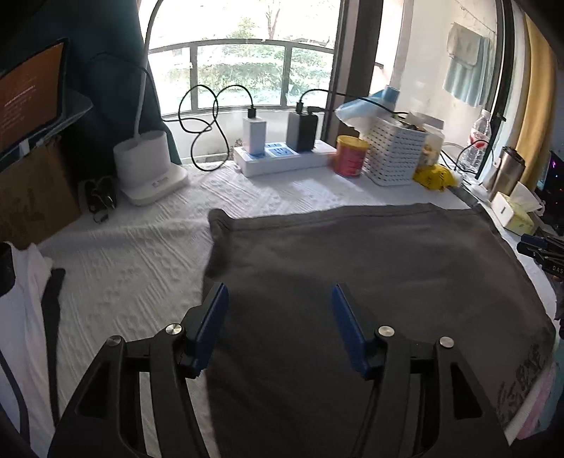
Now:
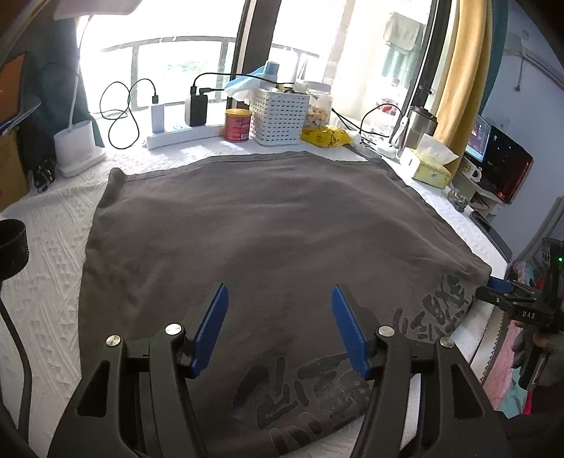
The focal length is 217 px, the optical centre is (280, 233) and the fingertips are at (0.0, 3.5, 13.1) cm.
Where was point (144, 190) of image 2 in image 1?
[268, 251]
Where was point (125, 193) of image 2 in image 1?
[239, 252]
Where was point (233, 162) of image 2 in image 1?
[371, 216]
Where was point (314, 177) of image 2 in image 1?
[450, 242]
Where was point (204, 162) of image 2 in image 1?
[339, 215]
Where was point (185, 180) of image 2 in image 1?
[322, 241]
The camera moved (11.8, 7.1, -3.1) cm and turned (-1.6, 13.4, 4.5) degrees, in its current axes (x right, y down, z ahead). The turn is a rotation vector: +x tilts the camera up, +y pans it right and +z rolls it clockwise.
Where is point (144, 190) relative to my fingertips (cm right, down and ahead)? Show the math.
In image 1: (268, 251)
Lens distortion: too large to triangulate
Depth by eye ≈ 23.4 cm
Right of the camera ≈ -17.4 cm
Down from the camera ≈ -5.5 cm
From the fingertips = (right, down, depth) - fingertips = (-17.4, -5.5, 23.4) - (0.0, 3.5, 13.1) = (-17.4, -9.0, 10.3) cm
Would the fingertips close on that exact spot? no
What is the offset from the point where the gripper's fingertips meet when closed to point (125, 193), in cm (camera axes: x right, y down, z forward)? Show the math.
In image 1: (239, 252)
Lens distortion: too large to triangulate
Depth by eye ≈ 22.6 cm
Right of the camera ≈ -20.2 cm
Down from the camera ≈ -5.2 cm
From the fingertips = (right, down, depth) - fingertips = (-20.2, -5.2, 22.6) - (0.0, 3.5, 13.1) = (-20.2, -8.7, 9.5) cm
Would the fingertips close on that exact spot? no
